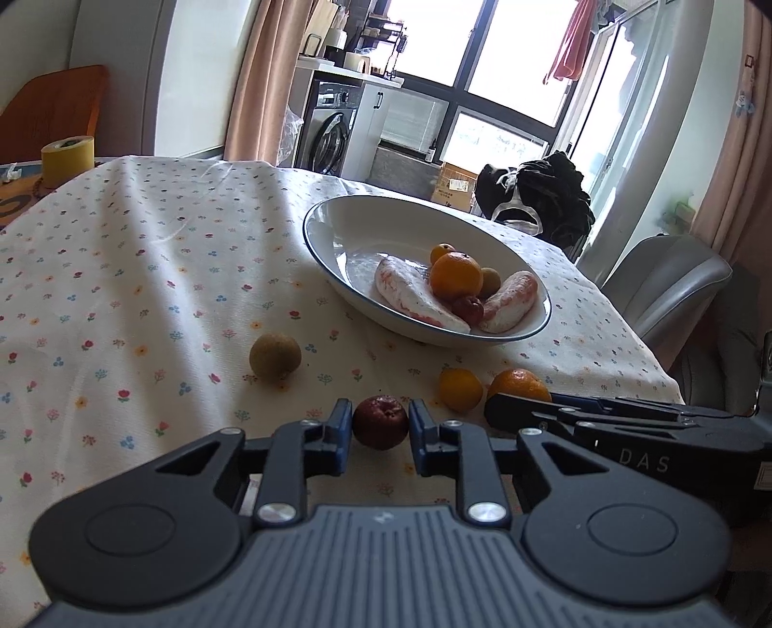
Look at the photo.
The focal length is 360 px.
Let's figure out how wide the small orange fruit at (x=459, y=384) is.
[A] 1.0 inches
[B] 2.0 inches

A

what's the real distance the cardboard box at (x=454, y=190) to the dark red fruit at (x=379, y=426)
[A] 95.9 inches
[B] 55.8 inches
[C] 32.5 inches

A

